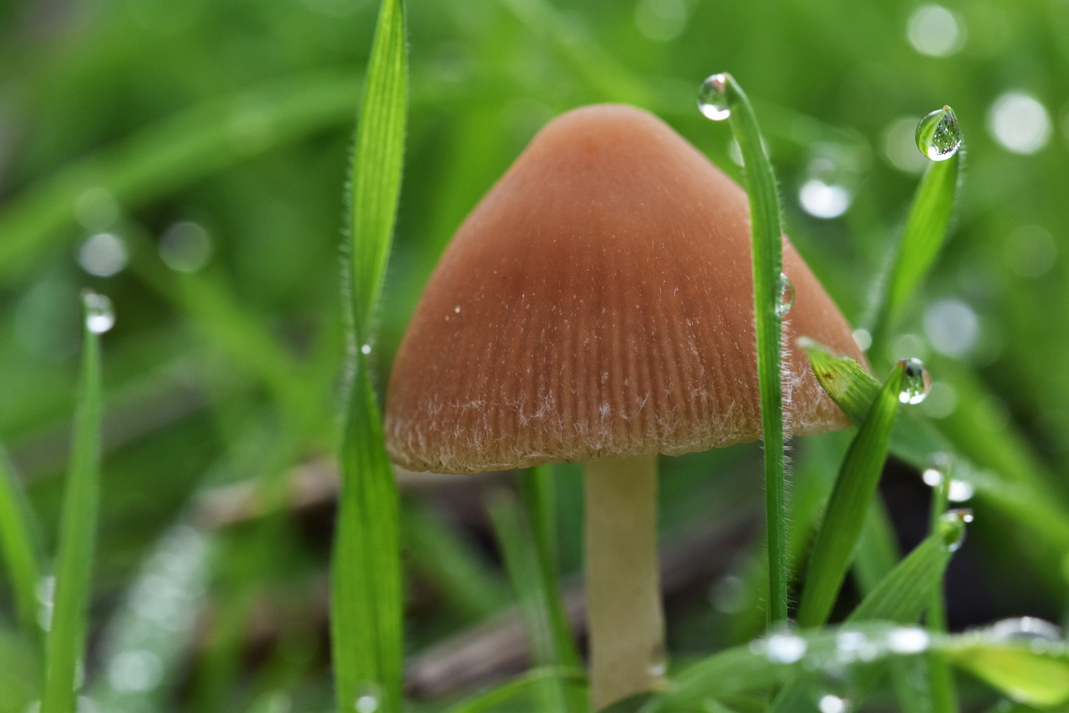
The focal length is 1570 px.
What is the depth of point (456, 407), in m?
0.071
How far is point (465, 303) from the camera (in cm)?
7.4
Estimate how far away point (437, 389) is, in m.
0.073
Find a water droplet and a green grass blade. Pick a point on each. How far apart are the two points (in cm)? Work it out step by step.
Water droplet: at (1024, 629), depth ~ 6.9 cm
Green grass blade: at (768, 327), depth ~ 6.5 cm
Difference across the image ~ 1.8 cm
Depth difference = 6.9 - 6.5 = 0.4 cm
Distance = sqrt(difference across the image**2 + depth difference**2) = sqrt(1.8**2 + 0.4**2) = 1.8 cm
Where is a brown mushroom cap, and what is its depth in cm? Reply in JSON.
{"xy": [601, 313], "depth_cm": 7.1}
